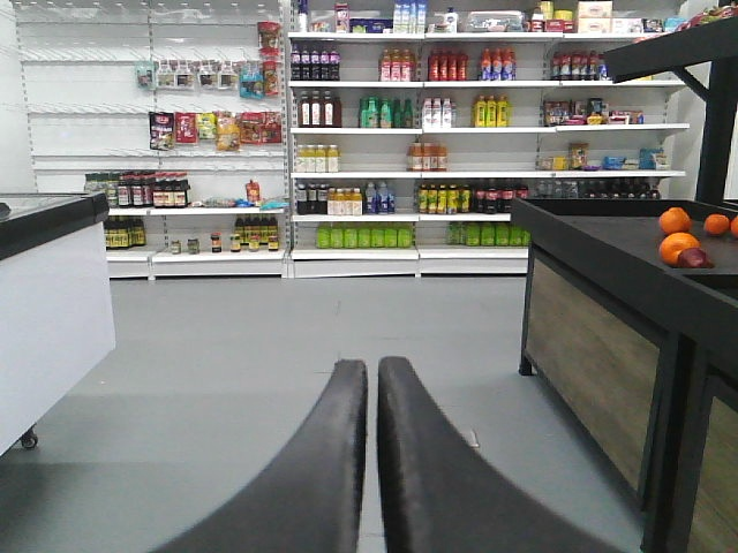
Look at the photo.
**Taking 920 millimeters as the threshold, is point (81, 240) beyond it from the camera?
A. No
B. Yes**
B. Yes

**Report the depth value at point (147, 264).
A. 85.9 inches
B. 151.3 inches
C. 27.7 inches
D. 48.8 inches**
B. 151.3 inches

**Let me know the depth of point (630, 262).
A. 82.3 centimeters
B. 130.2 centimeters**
B. 130.2 centimeters

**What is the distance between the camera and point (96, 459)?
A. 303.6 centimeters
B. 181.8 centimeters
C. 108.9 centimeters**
B. 181.8 centimeters

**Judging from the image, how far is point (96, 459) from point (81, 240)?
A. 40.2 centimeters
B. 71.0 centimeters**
B. 71.0 centimeters

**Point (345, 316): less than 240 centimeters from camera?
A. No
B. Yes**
A. No

